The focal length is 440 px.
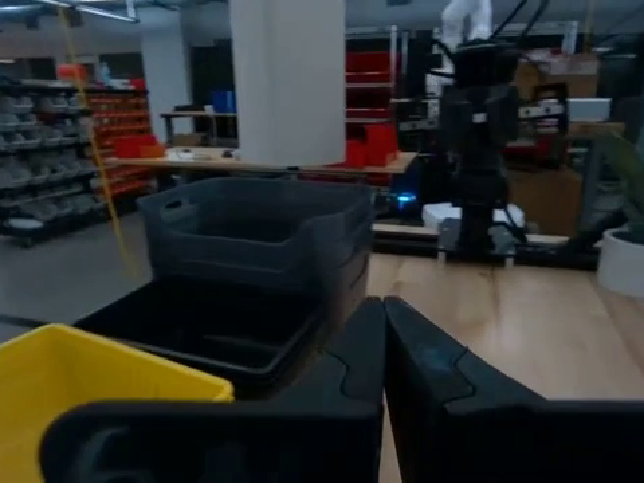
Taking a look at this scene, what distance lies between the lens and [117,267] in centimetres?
310.8

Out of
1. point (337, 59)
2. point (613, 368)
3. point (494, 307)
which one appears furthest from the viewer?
point (337, 59)

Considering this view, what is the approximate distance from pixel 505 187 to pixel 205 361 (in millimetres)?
560

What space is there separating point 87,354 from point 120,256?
3.34 metres

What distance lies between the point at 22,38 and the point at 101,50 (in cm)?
67.4

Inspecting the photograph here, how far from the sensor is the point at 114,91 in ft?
14.37

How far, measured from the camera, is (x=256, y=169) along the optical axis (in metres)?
0.65

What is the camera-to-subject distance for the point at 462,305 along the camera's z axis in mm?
567

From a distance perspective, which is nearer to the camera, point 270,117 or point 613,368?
point 613,368

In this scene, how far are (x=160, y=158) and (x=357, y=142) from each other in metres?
1.25

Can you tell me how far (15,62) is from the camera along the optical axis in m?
4.12

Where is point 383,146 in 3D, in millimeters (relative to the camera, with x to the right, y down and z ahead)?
(340, -522, 2390)

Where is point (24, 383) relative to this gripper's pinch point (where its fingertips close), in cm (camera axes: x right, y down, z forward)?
(-19.9, 6.7, 16.7)

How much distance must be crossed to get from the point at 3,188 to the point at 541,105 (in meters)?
4.33

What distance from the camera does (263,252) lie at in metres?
0.36

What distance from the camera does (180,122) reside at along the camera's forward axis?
15.778 ft

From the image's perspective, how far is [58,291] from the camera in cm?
272.1

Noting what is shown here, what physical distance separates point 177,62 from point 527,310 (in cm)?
503.7

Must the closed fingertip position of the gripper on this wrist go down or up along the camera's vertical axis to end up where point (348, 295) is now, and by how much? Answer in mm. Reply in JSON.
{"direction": "down", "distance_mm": 29}

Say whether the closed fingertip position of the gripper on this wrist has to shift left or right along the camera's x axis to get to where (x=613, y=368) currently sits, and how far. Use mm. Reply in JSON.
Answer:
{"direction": "right", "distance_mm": 280}

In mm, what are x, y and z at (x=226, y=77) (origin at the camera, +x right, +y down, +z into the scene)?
(-1033, -1785, 4788)

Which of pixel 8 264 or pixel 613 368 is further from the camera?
pixel 8 264

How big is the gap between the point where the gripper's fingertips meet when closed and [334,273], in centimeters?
25.3

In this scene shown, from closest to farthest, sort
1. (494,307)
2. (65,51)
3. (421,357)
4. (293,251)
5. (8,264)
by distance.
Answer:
1. (421,357)
2. (293,251)
3. (494,307)
4. (8,264)
5. (65,51)

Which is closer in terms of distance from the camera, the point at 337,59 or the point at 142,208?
the point at 142,208

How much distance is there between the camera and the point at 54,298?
2.64 metres

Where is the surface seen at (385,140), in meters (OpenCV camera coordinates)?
(0.357, -0.562, 2.399)
